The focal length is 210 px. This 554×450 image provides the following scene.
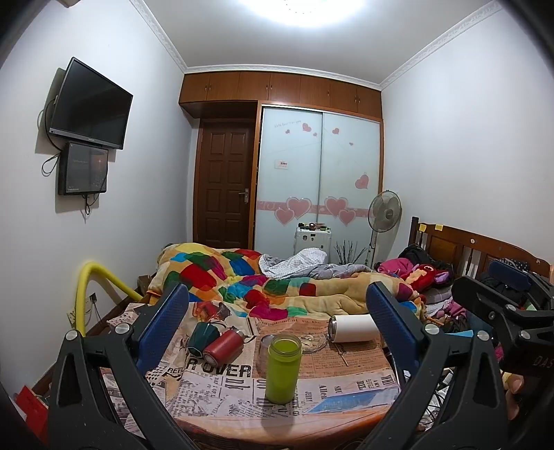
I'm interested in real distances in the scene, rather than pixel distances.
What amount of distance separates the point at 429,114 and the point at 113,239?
110.34 inches

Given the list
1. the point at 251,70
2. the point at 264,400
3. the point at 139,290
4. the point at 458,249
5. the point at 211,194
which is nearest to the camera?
the point at 264,400

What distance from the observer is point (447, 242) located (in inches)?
46.51

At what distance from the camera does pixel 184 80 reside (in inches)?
80.84

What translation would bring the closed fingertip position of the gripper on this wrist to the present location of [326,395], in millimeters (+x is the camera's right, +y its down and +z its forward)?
(109, 348, 219)

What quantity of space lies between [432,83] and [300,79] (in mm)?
1529

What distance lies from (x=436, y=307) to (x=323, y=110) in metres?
2.253

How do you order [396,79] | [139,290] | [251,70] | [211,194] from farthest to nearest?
[211,194], [251,70], [396,79], [139,290]

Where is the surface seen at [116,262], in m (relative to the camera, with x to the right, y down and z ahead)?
(-1.242, 0.305, 1.273)

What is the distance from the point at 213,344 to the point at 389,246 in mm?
2206

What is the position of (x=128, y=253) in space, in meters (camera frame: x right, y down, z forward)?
(-1.253, 0.257, 1.457)

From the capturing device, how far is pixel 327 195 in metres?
2.375

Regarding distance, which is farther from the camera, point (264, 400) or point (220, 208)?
point (220, 208)

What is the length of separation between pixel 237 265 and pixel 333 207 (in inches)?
60.31

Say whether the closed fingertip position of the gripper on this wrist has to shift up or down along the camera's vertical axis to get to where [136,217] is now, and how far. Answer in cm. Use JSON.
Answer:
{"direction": "up", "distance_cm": 8.6}

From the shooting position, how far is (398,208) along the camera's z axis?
189.3 centimetres

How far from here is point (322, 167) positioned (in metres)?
2.331

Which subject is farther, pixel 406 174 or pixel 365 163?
pixel 365 163

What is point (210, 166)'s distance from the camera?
9.389 feet

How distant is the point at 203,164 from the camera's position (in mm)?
2852

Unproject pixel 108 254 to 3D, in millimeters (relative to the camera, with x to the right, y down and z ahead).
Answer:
(-1232, 228, 1180)

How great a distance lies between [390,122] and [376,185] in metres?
0.821

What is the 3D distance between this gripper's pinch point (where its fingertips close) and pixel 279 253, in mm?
2330

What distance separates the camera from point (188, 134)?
2.646m

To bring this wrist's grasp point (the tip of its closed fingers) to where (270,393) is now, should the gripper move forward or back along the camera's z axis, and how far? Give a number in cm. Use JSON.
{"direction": "forward", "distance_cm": 19.8}

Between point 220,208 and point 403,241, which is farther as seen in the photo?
point 220,208

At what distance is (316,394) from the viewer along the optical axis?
13.94 inches
